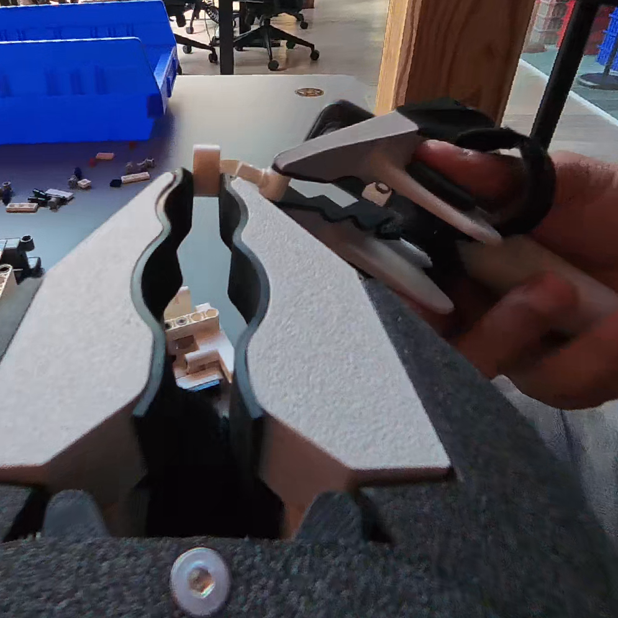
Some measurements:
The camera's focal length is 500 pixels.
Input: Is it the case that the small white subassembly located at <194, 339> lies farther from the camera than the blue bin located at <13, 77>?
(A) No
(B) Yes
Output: A
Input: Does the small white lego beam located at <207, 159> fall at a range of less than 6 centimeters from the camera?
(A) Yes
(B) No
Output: B
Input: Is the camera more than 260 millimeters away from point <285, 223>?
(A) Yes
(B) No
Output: B
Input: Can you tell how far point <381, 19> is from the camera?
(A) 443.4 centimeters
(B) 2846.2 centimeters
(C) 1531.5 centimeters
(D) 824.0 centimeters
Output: A
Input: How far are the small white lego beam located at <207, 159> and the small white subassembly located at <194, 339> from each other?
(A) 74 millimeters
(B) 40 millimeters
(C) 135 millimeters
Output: C
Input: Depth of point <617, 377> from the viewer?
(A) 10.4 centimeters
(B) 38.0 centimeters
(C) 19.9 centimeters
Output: C
